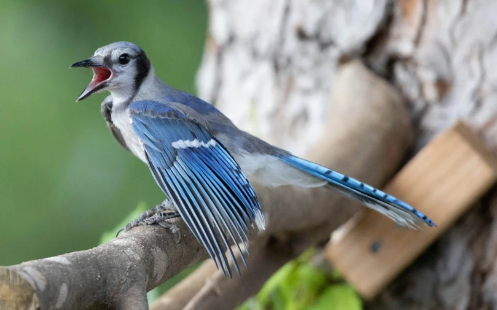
1. Say the depth of the spot at 175,125. Roughly is fine.
21 inches.
2. Say the depth of the blue jay located at 208,157. Roughly is fine.
20 inches.
3. Say the depth of the spot at 418,16. Roughly is fine.
25 inches.
4. Say the depth of the spot at 494,111. Roughly is fine.
24 inches.
5. Say the depth of the spot at 489,261. Roughly is fine.
23 inches.
